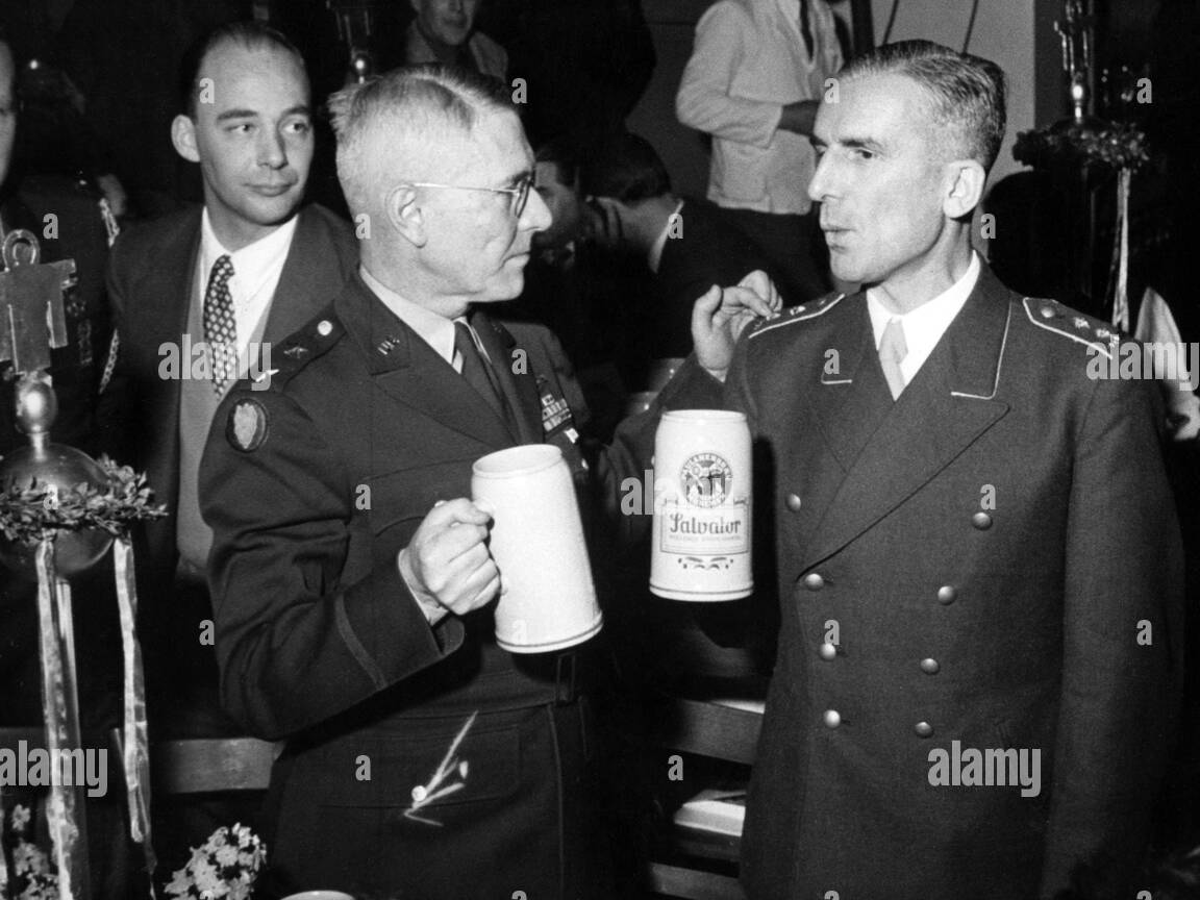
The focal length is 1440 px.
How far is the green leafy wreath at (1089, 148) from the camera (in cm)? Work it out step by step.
Edges: (1013, 145), (1151, 149)
Real size ≈ 34.5 cm
Size in pixels = √((1151 - 1013)² + (149 - 145)²) = 138 px
Depth = focal length × real size / size in pixels = 1440 × 34.5 / 138 = 360.0 cm
